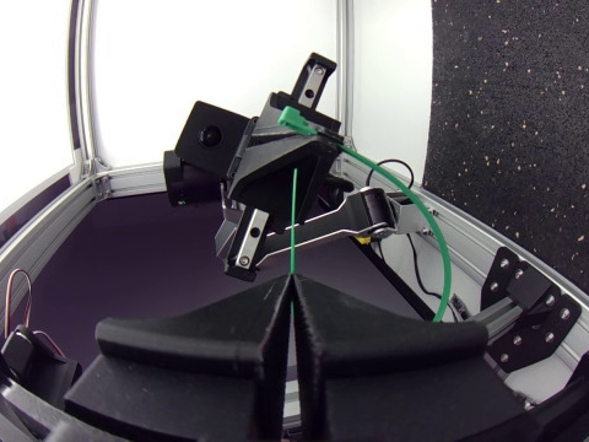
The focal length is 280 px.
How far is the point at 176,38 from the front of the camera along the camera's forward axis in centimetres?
58.0

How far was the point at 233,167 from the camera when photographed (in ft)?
0.609

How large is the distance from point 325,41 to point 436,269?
0.673 meters

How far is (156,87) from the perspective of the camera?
0.626 m

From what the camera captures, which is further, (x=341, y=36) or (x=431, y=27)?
(x=341, y=36)

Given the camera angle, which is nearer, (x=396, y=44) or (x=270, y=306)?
(x=270, y=306)

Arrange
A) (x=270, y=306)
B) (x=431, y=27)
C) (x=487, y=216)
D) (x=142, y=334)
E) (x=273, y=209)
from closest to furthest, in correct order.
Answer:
(x=142, y=334) < (x=270, y=306) < (x=273, y=209) < (x=487, y=216) < (x=431, y=27)

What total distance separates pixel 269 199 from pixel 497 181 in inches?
13.80

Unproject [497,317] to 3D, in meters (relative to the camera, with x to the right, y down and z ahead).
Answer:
(0.219, 0.108, 0.230)

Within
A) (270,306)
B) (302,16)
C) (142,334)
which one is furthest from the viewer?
(302,16)

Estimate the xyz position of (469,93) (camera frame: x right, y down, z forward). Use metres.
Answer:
(0.273, -0.194, 0.339)

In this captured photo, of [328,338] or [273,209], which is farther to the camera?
[273,209]

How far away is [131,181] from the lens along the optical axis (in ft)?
2.225

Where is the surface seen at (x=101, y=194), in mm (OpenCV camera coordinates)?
(-542, -67, 645)

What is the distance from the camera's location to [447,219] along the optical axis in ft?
1.374

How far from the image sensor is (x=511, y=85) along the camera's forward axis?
0.259m

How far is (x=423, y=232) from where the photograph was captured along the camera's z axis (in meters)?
0.470

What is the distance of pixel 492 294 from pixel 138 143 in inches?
34.22

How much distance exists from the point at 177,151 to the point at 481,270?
42.5 cm

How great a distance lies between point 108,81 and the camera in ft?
1.878

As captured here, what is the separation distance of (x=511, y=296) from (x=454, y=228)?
0.179 meters

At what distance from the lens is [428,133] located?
45.5 cm

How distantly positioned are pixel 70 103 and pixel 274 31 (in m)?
0.597
